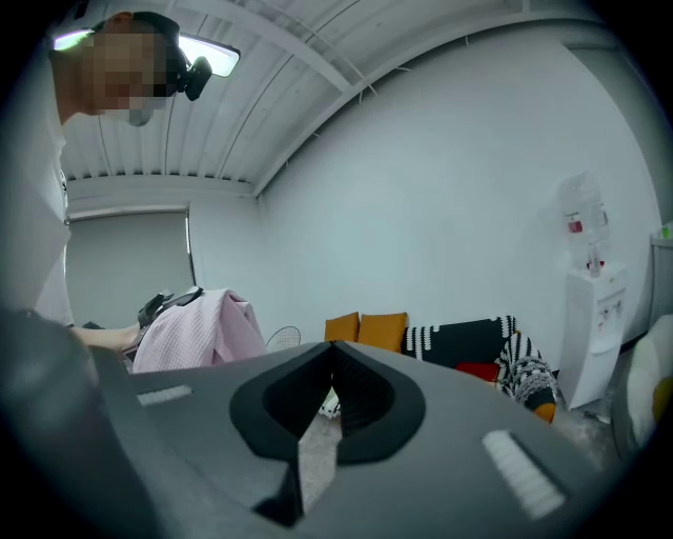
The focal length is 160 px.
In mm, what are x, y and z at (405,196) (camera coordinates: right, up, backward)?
(614, 626, -1259)

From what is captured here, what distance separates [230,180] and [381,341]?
3.181 m

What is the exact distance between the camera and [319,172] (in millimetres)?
1800

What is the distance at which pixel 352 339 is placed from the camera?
150.4cm

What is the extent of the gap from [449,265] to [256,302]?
98.88 inches

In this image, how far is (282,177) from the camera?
222.7 centimetres

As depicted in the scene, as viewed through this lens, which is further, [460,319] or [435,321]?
[435,321]

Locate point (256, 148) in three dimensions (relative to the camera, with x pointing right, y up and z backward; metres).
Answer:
(-1.113, 1.666, -1.786)

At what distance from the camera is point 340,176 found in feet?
5.350

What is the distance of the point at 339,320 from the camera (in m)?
1.776

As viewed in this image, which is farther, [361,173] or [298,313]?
[298,313]

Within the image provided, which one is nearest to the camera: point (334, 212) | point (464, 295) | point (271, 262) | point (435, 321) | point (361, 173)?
point (464, 295)

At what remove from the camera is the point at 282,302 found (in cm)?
250.7

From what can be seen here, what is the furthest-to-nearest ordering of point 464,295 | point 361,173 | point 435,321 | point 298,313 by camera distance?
1. point 298,313
2. point 361,173
3. point 435,321
4. point 464,295

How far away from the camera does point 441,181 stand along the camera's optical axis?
41.69 inches

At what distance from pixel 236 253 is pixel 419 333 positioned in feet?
8.524

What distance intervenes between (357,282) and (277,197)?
1.872m

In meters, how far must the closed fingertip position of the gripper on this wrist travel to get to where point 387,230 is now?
1.433

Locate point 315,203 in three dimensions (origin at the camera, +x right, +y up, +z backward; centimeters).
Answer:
(-24.1, 79.3, -188.0)

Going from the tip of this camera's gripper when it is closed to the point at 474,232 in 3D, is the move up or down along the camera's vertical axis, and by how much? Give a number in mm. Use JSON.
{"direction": "up", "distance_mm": 322}

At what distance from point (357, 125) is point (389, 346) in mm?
2284

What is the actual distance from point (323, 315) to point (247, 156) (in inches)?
98.63

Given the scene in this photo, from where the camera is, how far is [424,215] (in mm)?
1187

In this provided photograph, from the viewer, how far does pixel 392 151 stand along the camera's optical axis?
1250mm

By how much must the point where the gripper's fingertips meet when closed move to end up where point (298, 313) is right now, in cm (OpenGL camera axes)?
(-55.0, -62.7, -217.8)

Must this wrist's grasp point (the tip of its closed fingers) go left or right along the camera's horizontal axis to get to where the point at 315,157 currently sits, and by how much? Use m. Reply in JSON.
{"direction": "left", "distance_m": 0.244}

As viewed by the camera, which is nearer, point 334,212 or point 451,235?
point 451,235
